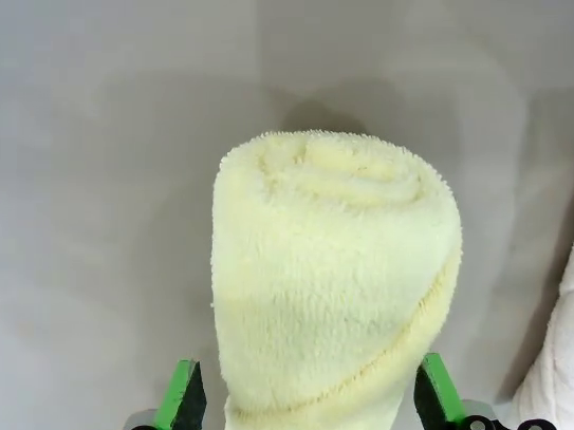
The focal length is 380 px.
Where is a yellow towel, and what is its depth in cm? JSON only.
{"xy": [338, 232], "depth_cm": 8.9}
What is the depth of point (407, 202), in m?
0.097
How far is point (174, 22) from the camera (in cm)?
11.3
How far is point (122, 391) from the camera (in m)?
0.197
